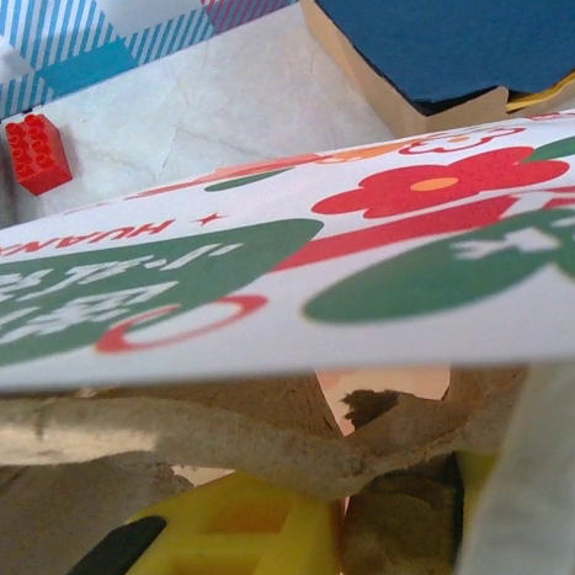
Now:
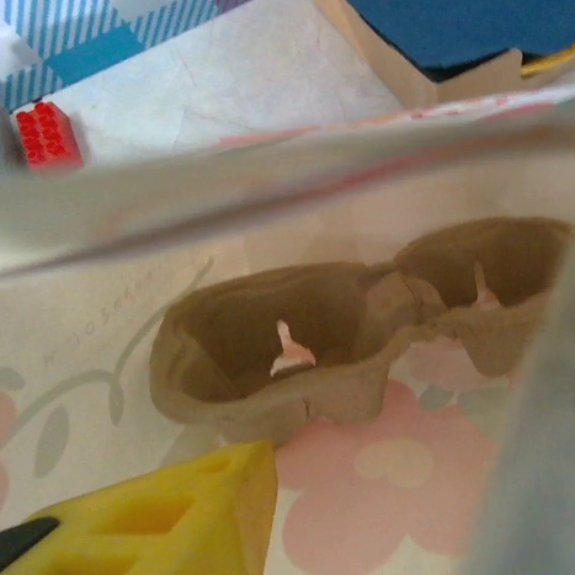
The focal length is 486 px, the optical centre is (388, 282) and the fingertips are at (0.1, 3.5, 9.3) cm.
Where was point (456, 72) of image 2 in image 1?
[445, 106]
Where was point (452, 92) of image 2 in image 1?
[440, 123]
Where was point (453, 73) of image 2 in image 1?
[442, 107]
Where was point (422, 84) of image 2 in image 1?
[412, 116]
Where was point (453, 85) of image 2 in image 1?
[441, 117]
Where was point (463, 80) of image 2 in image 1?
[451, 113]
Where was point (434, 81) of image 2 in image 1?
[423, 114]
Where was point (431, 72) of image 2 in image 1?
[421, 105]
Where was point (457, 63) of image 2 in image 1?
[446, 98]
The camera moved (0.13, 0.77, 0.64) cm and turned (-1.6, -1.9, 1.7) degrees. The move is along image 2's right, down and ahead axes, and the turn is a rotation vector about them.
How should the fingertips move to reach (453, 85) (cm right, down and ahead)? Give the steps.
In image 1: (441, 117)
Lens distortion: small, but the point shifts too little to triangulate reliably
Depth: about 30.0 cm
Right of the camera = (x - centre x) * depth / focal length = (453 - 388) * 30.0 / 486 = 4.0 cm
Down from the camera = (y - centre y) * depth / focal length = (85 - 282) * 30.0 / 486 = -12.2 cm
From the fingertips = (right, down, depth) - fingertips = (4.0, -12.2, 30.0) - (0.1, 3.5, 9.3) = (3.9, -15.7, 20.7) cm
Between the fingers? no
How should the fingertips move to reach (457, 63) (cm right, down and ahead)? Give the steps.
In image 1: (446, 98)
Lens distortion: small
Corrected for the turn = (446, 98) rotated by (1.6, 1.9, -1.7) degrees = (457, 80)
Parallax in y = 80 - 63 = 17 px
Pixels from centre = 80 - 282 = -202 px
Depth = (focal length * move down - pixels from centre * move ahead) / parallax = (486 * 0.77 - (-202) * 0.64) / 17 = (374.22 - (-129.28)) / 17 = 503.5 / 17 = 29.6 cm
Right of the camera: about 4.2 cm
Down from the camera: about -13.5 cm
From the fingertips = (right, down, depth) - fingertips = (4.2, -13.5, 29.6) - (0.1, 3.5, 9.3) = (4.1, -17.0, 20.3) cm
Between the fingers? no
